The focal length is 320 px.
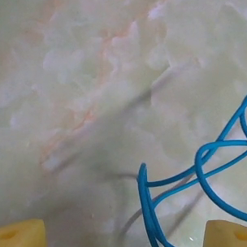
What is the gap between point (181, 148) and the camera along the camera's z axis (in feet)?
0.487

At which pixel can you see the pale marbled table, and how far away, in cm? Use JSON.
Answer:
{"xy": [24, 43], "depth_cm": 13.0}

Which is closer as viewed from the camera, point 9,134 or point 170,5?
point 9,134

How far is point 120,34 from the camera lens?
154mm

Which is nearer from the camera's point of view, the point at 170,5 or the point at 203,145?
the point at 203,145

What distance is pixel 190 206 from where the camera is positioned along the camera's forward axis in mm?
141

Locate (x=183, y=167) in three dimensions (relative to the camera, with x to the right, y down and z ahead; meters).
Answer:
(0.027, 0.020, 0.146)

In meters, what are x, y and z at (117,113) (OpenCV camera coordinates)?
(-0.003, -0.004, 0.139)

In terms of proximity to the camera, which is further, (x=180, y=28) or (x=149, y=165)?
(x=180, y=28)

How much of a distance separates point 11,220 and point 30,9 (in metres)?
0.087

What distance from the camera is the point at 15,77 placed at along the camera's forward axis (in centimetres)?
12.4

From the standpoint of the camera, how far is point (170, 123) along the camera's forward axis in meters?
0.150

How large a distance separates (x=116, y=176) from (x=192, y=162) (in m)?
0.040

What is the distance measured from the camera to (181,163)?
0.146 m

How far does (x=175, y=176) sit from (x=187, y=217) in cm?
1.8

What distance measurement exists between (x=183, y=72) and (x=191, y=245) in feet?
0.274

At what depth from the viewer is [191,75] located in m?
0.166

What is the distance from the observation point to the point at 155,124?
0.480 ft
